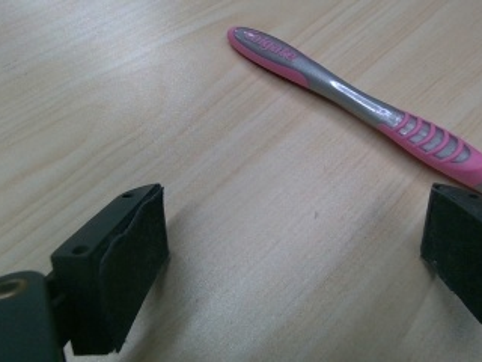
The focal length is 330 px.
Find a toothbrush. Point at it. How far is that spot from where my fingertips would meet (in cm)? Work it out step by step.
Where the fingertips would meet: pixel (291, 199), depth ≈ 11.2 cm
Toothbrush: pixel (395, 119), depth ≈ 11.3 cm
Forward = object depth − fingertip depth = 11.3 − 11.2 = 0.1 cm
Right of the fingertips ≈ 3.6 cm
Down from the fingertips ≈ -2.8 cm
Total distance = √(forward² + right² + down²) = √(0.1² + 3.6² + (-2.8)²) = 4.6 cm
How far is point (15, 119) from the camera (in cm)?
13.0
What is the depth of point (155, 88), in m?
0.137
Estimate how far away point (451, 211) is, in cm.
7.8
